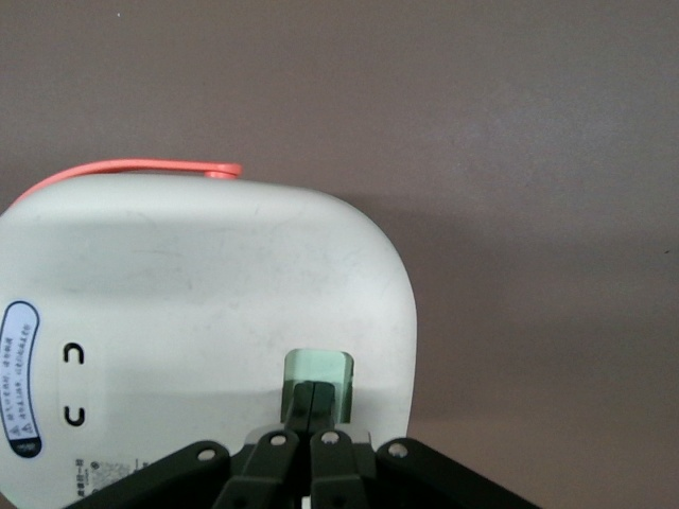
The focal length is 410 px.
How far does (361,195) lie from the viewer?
32.1cm

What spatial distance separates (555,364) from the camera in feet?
1.102

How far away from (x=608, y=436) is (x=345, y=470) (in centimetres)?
35.1

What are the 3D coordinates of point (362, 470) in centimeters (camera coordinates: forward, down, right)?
(9.7, 5.2, 0.4)

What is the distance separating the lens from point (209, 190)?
0.152 m

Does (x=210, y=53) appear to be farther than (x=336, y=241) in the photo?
Yes

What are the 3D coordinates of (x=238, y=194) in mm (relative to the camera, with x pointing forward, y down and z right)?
(151, -23, -39)

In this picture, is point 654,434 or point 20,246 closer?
point 20,246

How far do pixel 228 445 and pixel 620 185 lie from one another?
1.080ft

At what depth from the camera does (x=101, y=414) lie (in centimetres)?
15.5

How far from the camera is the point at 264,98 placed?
0.312 m

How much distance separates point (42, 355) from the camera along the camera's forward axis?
152 mm

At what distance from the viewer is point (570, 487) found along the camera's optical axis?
0.350 metres

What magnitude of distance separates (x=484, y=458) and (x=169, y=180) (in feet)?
1.108

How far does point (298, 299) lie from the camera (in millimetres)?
147

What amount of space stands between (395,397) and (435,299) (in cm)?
18.2

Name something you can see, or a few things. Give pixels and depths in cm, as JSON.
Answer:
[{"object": "pale green button", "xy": [319, 372], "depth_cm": 15.0}]

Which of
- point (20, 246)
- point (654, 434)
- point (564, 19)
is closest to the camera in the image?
point (20, 246)
